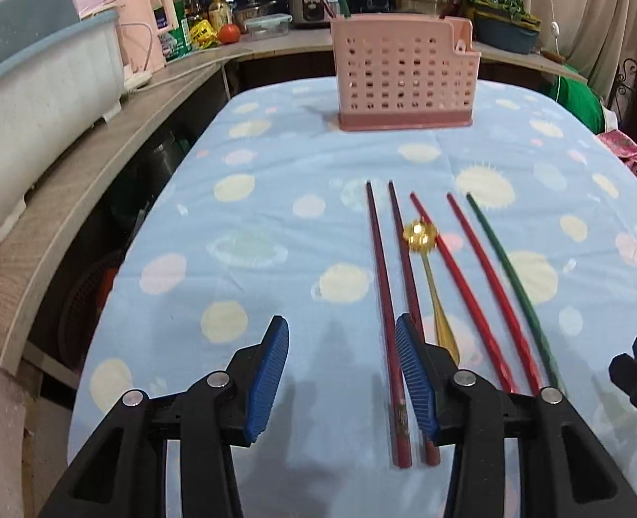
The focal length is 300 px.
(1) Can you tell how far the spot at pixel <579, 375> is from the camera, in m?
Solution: 0.135 m
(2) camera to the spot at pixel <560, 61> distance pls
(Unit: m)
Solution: 0.607 m
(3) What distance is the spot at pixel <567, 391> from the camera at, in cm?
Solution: 13.2 cm
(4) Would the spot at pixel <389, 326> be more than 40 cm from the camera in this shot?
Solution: no
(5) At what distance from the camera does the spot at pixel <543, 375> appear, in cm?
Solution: 14.4 cm
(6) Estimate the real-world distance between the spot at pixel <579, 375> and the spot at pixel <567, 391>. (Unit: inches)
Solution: 0.7 in
